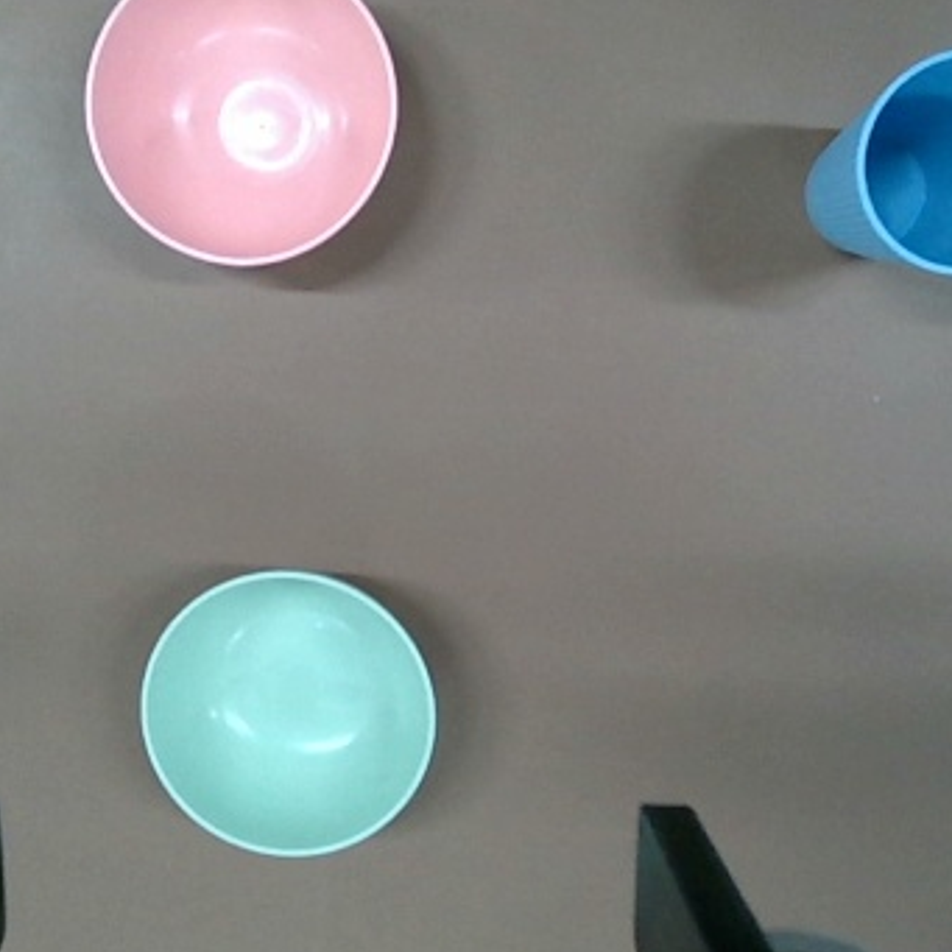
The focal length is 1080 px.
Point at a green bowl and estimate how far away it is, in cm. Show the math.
Position in the image: (286, 702)
Opposite edges: (143, 713), (434, 713)
Size in the image = 434 - 143 = 291 px
Real size ~ 13.7 cm
Distance from the camera = focal length * real size / size in the image = 1080 * 13.7 / 291 = 50.8 cm
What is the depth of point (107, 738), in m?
0.552
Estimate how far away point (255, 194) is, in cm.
50.9
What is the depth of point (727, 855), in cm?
53.5
